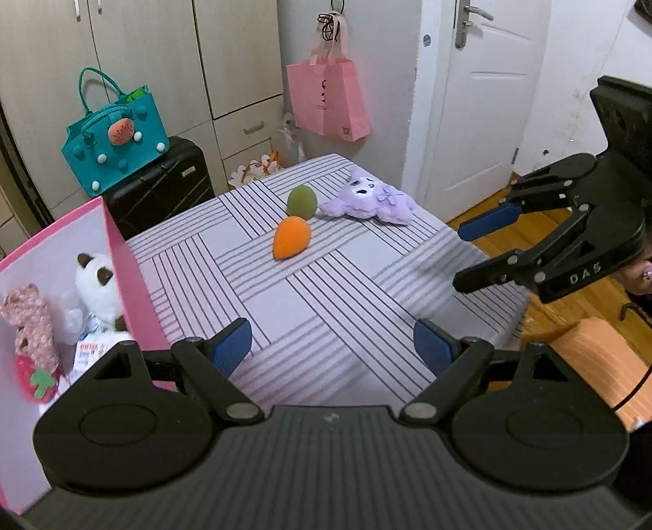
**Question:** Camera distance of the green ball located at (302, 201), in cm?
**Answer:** Approximately 36.6 centimeters

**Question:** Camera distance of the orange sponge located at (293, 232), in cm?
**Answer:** Approximately 33.1 centimeters

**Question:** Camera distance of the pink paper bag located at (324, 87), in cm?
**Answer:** Approximately 87.1 centimeters

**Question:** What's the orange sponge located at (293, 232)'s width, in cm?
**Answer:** Approximately 4.0 centimeters

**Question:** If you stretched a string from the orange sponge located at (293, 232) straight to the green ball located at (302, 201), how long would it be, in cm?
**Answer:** Approximately 5.4 centimeters

